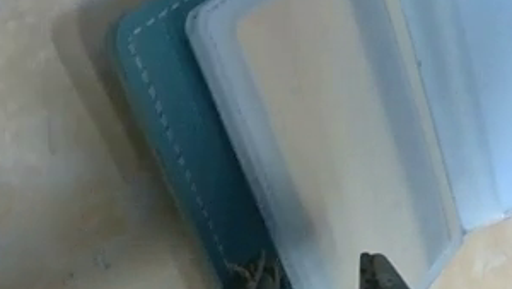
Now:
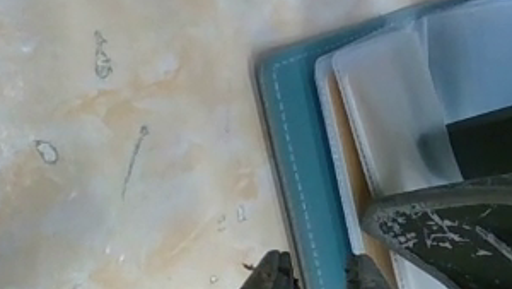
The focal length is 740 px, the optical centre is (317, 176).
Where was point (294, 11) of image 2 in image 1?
out of view
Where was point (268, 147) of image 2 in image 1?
[132, 156]
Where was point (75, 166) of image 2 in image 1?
out of view
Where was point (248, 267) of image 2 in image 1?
out of view
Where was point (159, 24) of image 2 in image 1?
out of view
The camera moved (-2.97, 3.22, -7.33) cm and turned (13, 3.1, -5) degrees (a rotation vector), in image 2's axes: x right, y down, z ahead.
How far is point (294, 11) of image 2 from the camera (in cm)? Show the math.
In image 1: out of view, so can't triangulate
Depth ≈ 21.3 cm
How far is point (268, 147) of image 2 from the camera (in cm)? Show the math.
In image 1: (132, 156)
Lens distortion: small
Without the rotation = (132, 156) rotated by (-13, -3.1, 5) degrees = (80, 308)
Shift in x = 80 − 268 = -188 px
Pixels from centre = 80 − 317 = -237 px
Depth = (focal length × move right − pixels from centre × move ahead) ÷ shift = (740 × (-2.97) − (-237) × (-7.33)) ÷ (-188) = (-2197.8 − 1737.21) ÷ (-188) = -3935.01 ÷ (-188) = 20.9 cm
